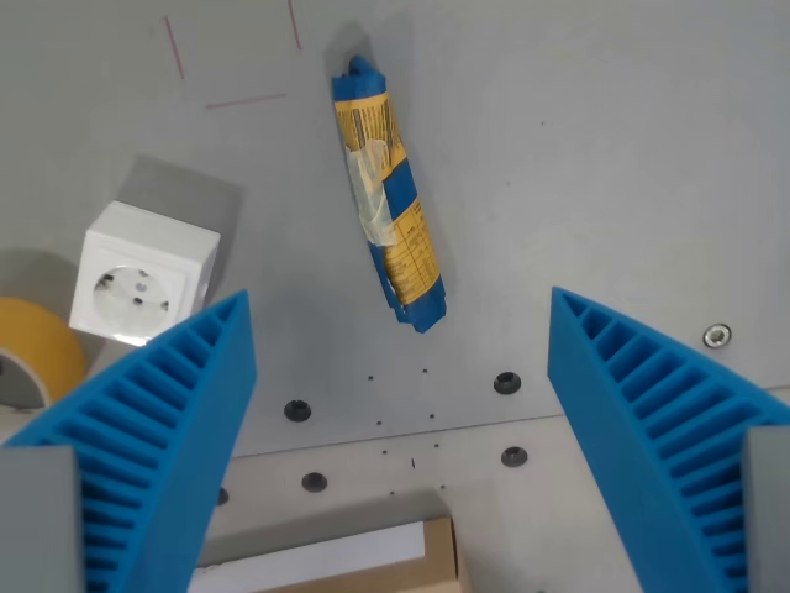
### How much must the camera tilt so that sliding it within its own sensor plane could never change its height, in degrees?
26 degrees

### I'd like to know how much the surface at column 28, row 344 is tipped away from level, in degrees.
89 degrees

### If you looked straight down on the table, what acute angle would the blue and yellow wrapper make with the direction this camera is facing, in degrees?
15 degrees

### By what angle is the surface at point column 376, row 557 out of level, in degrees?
87 degrees

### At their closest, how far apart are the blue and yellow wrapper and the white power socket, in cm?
9 centimetres

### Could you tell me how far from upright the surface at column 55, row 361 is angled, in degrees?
1 degree

